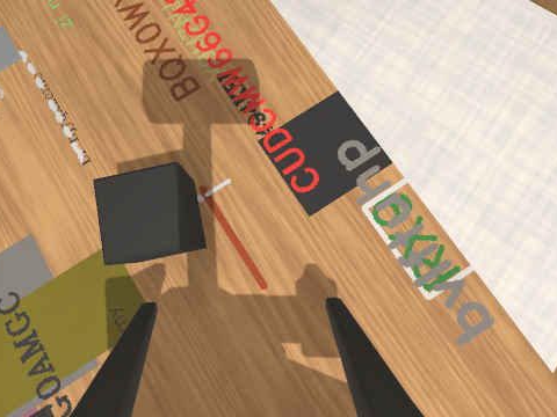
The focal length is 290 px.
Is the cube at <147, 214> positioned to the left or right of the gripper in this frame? Left
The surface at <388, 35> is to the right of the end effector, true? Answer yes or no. Yes
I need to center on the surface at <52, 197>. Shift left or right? Left
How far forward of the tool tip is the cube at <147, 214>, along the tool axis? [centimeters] 1.8 centimeters
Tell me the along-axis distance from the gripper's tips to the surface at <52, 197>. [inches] 2.4 inches
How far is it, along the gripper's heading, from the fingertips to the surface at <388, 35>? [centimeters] 11.2 centimeters
